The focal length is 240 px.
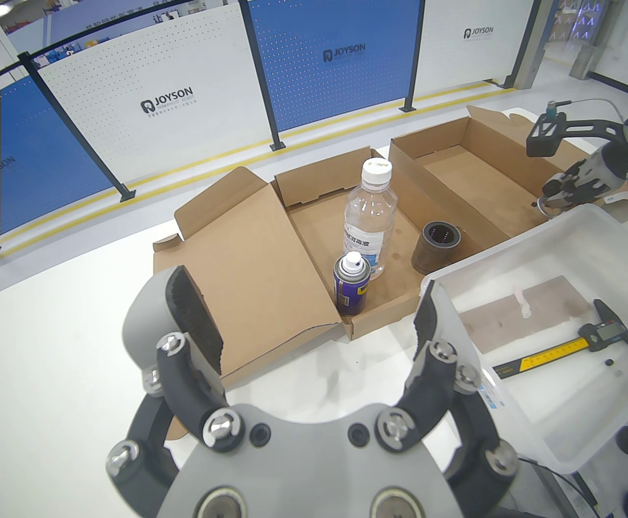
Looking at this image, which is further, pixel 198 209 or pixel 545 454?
pixel 198 209

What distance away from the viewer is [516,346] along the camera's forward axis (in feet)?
0.956

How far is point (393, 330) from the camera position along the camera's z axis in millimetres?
326

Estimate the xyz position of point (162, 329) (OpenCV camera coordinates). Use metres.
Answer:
(-0.057, 0.023, 0.090)

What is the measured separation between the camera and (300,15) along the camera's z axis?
63.67 inches

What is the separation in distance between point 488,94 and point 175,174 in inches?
132.76

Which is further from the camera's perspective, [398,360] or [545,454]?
[398,360]

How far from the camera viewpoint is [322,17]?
166.7 centimetres

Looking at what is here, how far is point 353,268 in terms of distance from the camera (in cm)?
26.4

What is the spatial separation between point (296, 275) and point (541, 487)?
336 mm

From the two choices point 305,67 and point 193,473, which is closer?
point 193,473

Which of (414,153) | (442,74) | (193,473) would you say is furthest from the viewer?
(442,74)

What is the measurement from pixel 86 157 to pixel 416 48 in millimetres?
3019

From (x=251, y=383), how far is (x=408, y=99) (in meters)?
3.005

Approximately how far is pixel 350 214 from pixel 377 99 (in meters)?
2.672

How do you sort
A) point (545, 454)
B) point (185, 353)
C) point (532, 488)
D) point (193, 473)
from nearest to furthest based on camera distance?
1. point (193, 473)
2. point (185, 353)
3. point (545, 454)
4. point (532, 488)

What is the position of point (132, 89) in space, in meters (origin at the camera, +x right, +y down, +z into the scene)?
(-1.295, -1.320, 1.601)

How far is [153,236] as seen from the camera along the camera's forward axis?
1.612ft

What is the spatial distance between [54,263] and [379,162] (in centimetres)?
258.0

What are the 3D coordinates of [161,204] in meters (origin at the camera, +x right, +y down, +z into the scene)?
(-1.270, -0.558, 1.968)

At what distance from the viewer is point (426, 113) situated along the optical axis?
2.295 metres

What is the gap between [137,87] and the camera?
1.603 meters

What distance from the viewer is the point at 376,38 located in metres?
1.871
